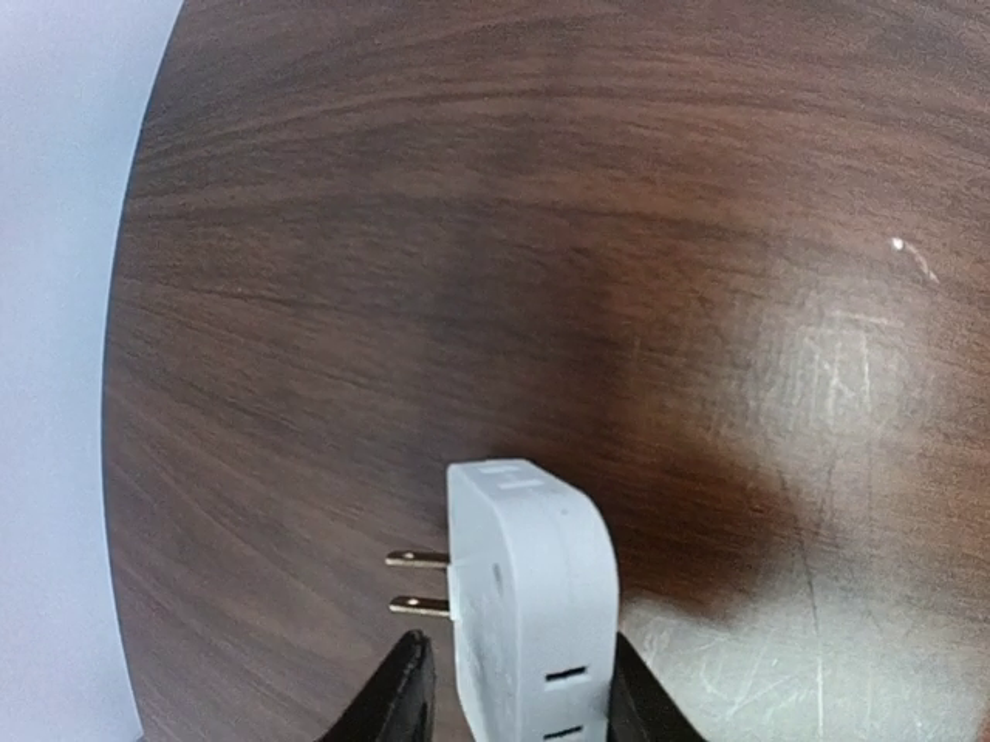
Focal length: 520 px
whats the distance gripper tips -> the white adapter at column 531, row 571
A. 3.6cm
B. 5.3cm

A

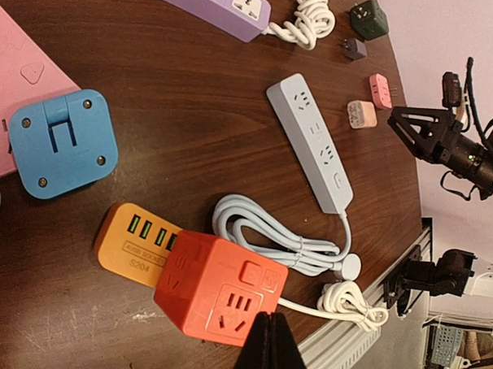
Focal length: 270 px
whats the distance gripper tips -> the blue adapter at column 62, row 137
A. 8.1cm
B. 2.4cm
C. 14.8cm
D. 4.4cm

C

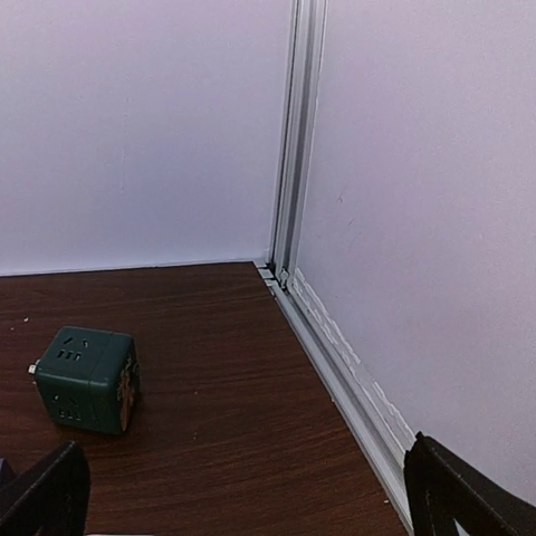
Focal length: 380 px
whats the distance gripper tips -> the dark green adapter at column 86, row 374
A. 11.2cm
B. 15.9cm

B

